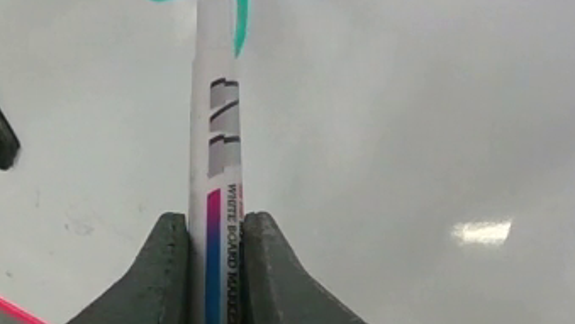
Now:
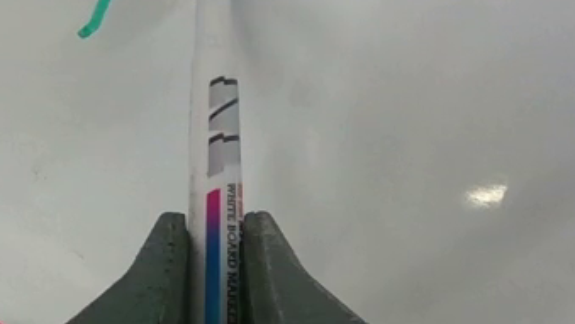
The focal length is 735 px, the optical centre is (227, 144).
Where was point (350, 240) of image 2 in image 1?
[423, 279]
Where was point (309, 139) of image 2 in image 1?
[396, 192]
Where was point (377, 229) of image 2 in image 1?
[448, 271]
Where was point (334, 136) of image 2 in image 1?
[419, 190]
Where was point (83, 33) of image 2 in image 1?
hidden
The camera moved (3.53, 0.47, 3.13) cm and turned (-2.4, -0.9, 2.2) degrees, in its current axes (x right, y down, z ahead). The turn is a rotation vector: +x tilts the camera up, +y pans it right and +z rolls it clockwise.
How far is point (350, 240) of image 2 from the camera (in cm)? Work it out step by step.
In image 1: (423, 279)
Lens distortion: small
Without the rotation = (423, 279) rotated by (2.4, 0.9, -2.2) degrees = (439, 240)
Parallax in x = 439 - 350 = 89 px
Pixels from centre = 439 - 227 = 212 px
Depth = (focal length × move right - pixels from centre × move ahead) / parallax = (735 × 3.53 - 212 × 3.13) / 89 = (2594.55 - 663.56) / 89 = 1930.99 / 89 = 21.7 cm
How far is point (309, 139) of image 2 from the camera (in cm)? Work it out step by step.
In image 1: (396, 192)
Lens distortion: small
Without the rotation = (396, 192) rotated by (2.4, 0.9, -2.2) degrees = (409, 155)
Parallax in x = 409 - 309 = 100 px
Pixels from centre = 409 - 227 = 182 px
Depth = (focal length × move right - pixels from centre × move ahead) / parallax = (735 × 3.53 - 182 × 3.13) / 100 = (2594.55 - 569.66) / 100 = 2024.89 / 100 = 20.2 cm
